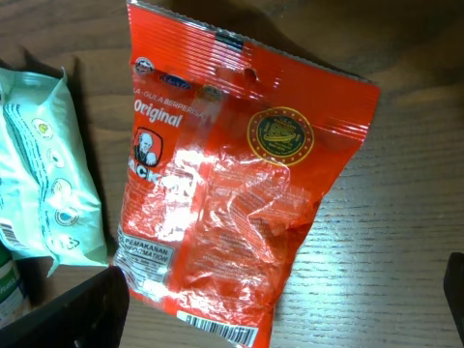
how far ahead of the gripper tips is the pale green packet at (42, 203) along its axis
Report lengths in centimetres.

Close to 9.2 cm.

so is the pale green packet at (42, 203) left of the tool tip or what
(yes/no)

Yes.

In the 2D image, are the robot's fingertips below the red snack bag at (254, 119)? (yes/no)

Yes.

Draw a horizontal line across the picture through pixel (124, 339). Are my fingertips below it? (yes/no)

No.

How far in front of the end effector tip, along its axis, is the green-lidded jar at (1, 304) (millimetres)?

Estimated 83 mm.

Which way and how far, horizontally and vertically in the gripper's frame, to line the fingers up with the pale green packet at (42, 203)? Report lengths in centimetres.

In the end effector's frame, pointing the fingers straight at the pale green packet at (42, 203) calls for a shift of 14.5 cm to the left and 2.5 cm down.

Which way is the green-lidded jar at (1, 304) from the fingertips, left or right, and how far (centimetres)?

Roughly 19.0 cm to the left for the green-lidded jar at (1, 304).

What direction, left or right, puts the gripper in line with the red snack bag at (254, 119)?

The red snack bag at (254, 119)? left.

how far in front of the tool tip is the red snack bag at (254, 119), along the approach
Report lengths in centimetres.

6.1 cm more.

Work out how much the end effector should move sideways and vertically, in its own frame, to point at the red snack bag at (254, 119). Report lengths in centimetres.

To line the gripper up with the red snack bag at (254, 119) in its own frame, it should move 1.1 cm to the left and 3.6 cm up.

